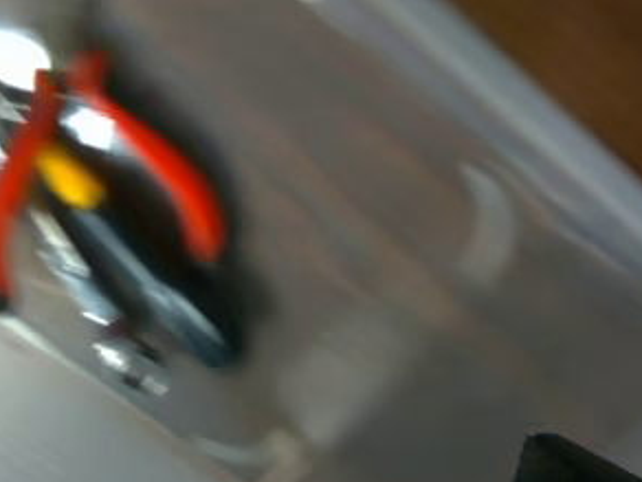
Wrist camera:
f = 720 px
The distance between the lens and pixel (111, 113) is 9 in.
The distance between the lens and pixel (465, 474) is 12 in.
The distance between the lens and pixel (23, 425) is 11 in.
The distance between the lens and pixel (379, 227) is 10 in.
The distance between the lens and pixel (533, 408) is 11 in.
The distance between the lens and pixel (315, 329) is 10 in.
